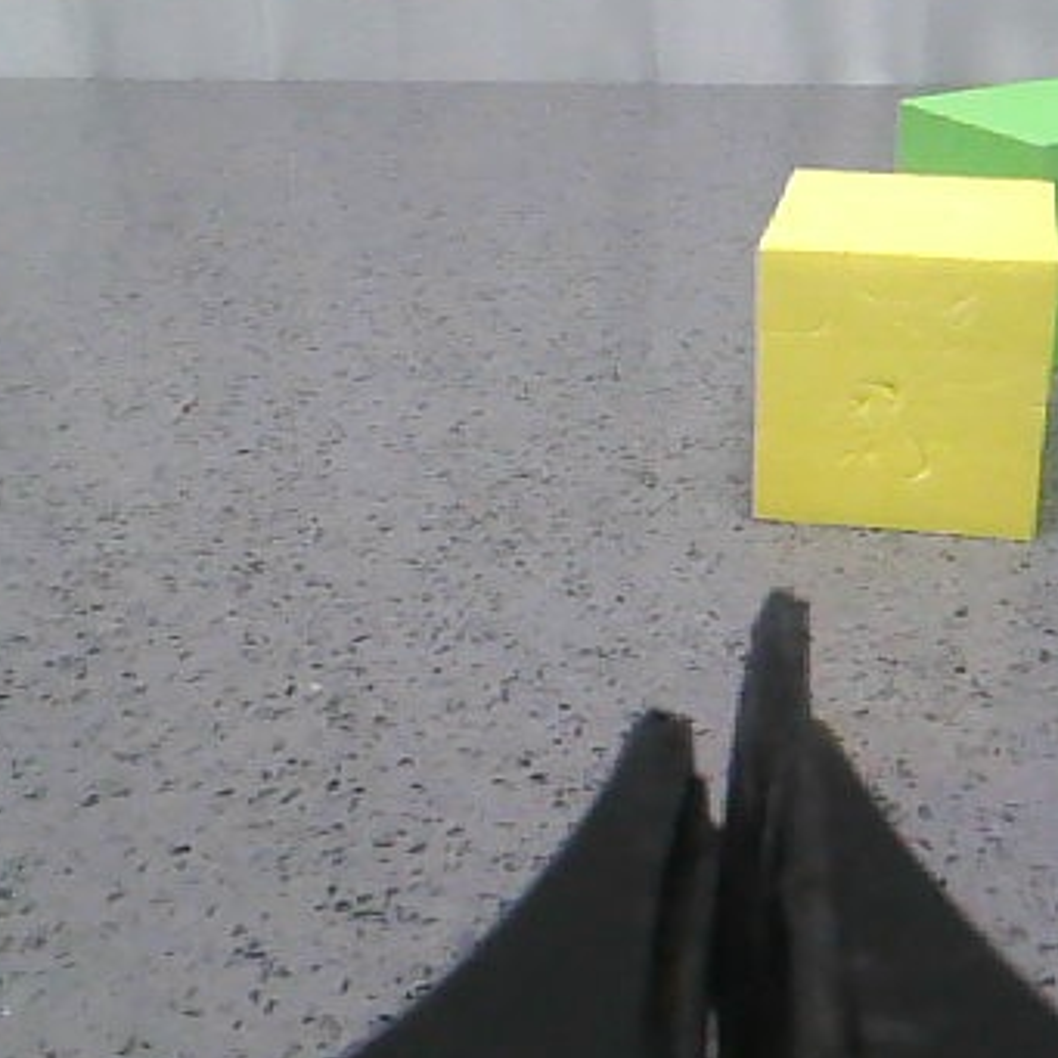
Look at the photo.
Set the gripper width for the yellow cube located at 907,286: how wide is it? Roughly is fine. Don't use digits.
two inches

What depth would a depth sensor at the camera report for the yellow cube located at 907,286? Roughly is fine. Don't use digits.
twelve inches

